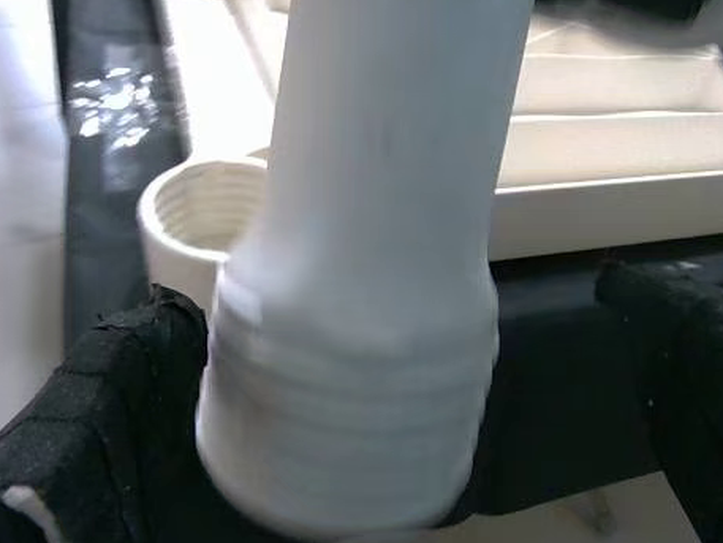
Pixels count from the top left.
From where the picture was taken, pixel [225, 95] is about 303 millimetres away.
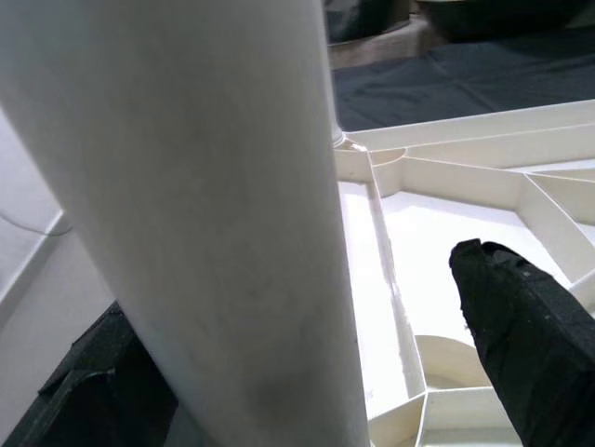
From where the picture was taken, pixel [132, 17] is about 39 millimetres away.
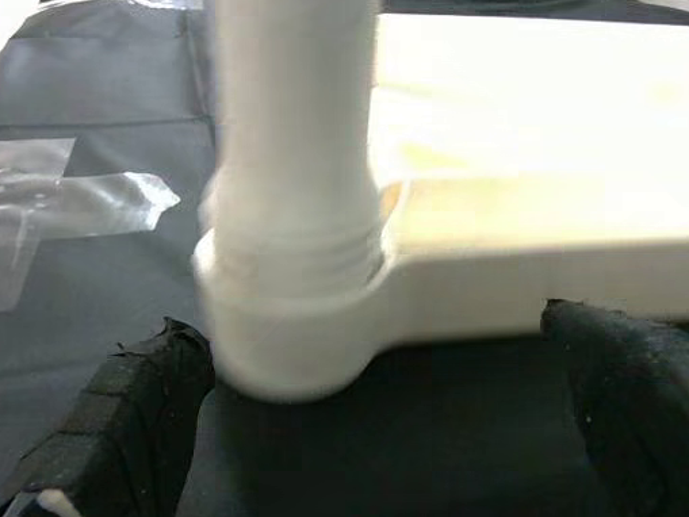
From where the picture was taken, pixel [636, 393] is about 74 millimetres away.
